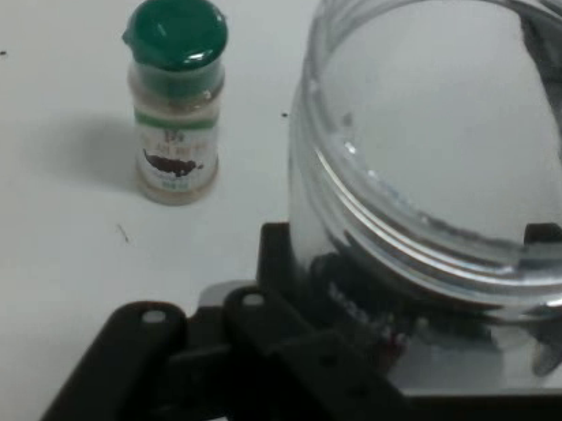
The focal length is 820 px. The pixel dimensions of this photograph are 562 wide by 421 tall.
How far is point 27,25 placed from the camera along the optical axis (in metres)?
0.424

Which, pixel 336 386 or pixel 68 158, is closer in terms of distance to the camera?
pixel 336 386

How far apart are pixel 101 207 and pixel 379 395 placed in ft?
0.937

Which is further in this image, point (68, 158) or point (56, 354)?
point (68, 158)

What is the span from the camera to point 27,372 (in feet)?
1.119

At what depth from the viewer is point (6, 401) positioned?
1.101 ft

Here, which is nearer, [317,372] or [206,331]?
[317,372]

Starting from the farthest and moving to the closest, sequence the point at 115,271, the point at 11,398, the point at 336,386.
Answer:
1. the point at 115,271
2. the point at 11,398
3. the point at 336,386

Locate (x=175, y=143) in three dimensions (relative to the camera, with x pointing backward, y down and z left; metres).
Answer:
(-0.337, -0.028, 0.043)

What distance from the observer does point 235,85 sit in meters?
0.416

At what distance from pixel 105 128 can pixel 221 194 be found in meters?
0.067

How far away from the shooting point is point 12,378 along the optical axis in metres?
0.340

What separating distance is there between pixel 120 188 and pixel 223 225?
51 mm

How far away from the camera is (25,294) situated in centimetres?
35.6

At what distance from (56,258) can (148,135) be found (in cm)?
7.3

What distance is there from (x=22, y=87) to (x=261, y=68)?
0.390ft

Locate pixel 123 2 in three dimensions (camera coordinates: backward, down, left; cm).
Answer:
(-43.6, -11.2, 8.4)

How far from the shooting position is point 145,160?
1.174ft

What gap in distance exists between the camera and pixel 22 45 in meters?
0.417

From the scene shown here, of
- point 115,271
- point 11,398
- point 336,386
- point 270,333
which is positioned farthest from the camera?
point 115,271

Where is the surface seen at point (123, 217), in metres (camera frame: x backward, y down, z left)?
(-0.376, 0.003, 0.072)

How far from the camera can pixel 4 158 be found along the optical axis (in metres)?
0.386

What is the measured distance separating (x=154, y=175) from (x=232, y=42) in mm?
103
